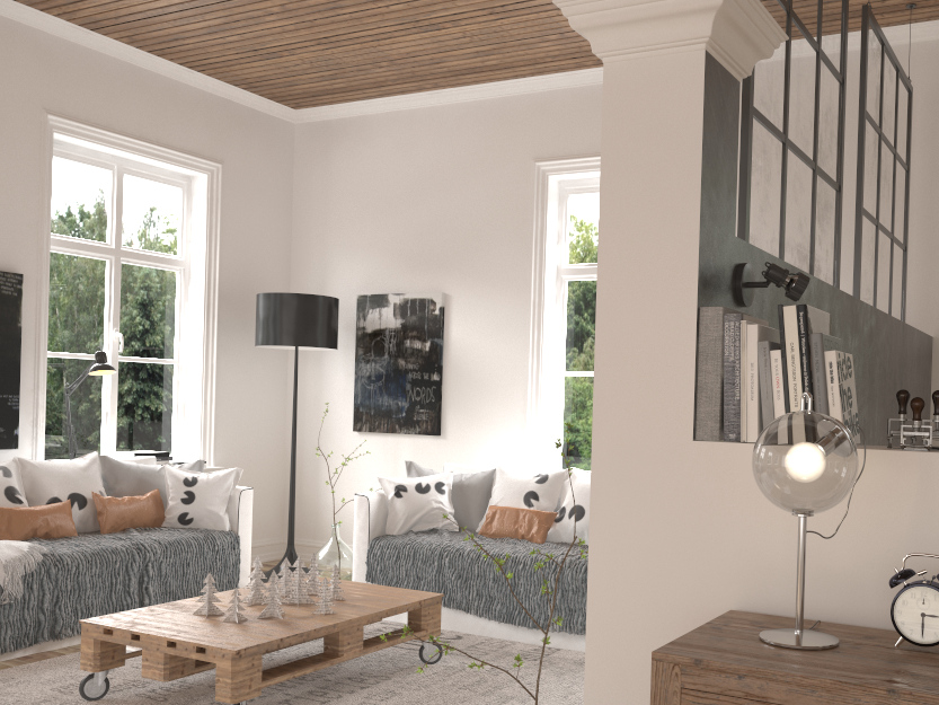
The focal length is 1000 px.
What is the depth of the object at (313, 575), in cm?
425.1
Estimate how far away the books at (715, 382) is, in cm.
211.8
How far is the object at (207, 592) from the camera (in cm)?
379.6
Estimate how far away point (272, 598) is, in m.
3.748
